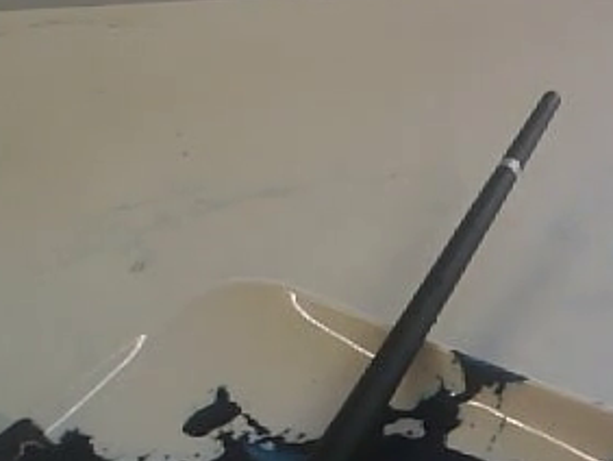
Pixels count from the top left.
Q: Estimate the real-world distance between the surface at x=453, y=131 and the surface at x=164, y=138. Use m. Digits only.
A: 0.148
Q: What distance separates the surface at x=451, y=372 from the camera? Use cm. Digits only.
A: 35.8
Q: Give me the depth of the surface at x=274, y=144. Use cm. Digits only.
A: 54.7
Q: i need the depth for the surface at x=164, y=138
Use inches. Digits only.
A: 22.2
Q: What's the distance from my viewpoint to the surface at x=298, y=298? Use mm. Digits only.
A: 399
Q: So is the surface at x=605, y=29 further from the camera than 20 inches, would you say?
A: yes
